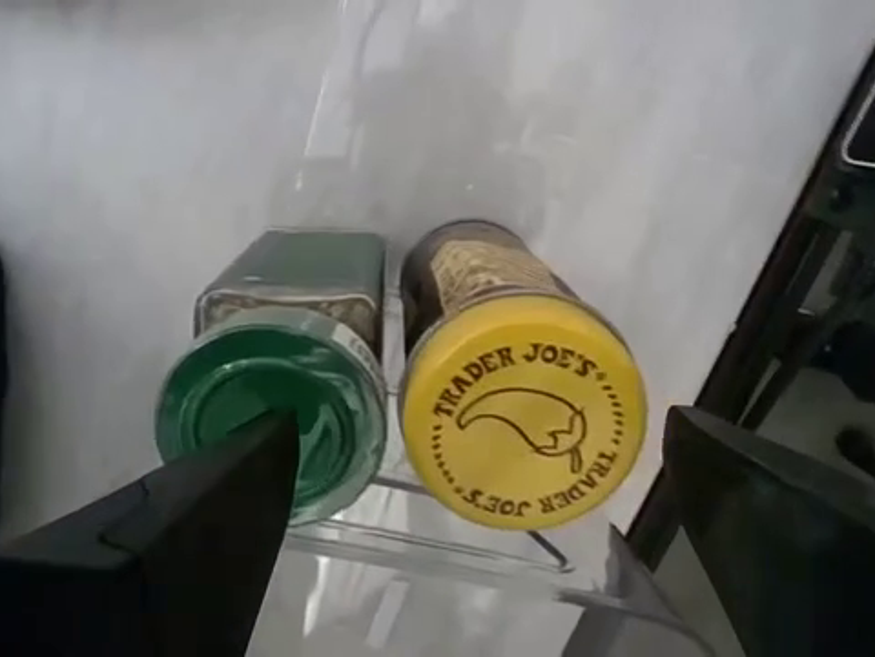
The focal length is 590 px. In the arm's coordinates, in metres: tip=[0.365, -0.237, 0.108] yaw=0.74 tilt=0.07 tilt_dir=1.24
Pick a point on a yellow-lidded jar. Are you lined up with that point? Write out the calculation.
Yellow-lidded jar: pixel (520, 406)
Going straight down, the gripper lands at: (484, 422)
Offset right in the image ~ 0.007 m
Offset up in the image ~ 0.003 m
Image right, in the arm's axes = (cos(yaw), sin(yaw)) = (cos(0.74), sin(0.74)) = (0.738, 0.674)
Image up, in the arm's axes = (-sin(yaw), cos(yaw)) = (-0.674, 0.738)
Move = offset right * image right + offset up * image up = 0.007 * (0.738, 0.674) + 0.003 * (-0.674, 0.738) = (0.003, 0.007) m
Goal = tip + move = (0.365, -0.237) + (0.003, 0.007) = (0.368, -0.230) m
Length of the move = sqrt(0.003**2 + 0.007**2) = 0.008 m
Lined up (within 0.02 m)? 0.008 < 0.02, so yes
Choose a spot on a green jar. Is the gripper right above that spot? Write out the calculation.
Green jar: pixel (276, 373)
Going straight down, the gripper lands at: (484, 422)
Offset right in the image ~ -0.039 m
Offset up in the image ~ 0.012 m
Image right, in the arm's axes = (cos(yaw), sin(yaw)) = (cos(0.74), sin(0.74)) = (0.738, 0.674)
Image up, in the arm's axes = (-sin(yaw), cos(yaw)) = (-0.674, 0.738)
Move = offset right * image right + offset up * image up = -0.039 * (0.738, 0.674) + 0.012 * (-0.674, 0.738) = (-0.037, -0.017) m
Goal = tip + move = (0.365, -0.237) + (-0.037, -0.017) = (0.328, -0.254) m
Length of the move = sqrt((-0.037)**2 + (-0.017)**2) = 0.041 m
Lined up (within 0.02 m)? 0.041 >= 0.02, so no
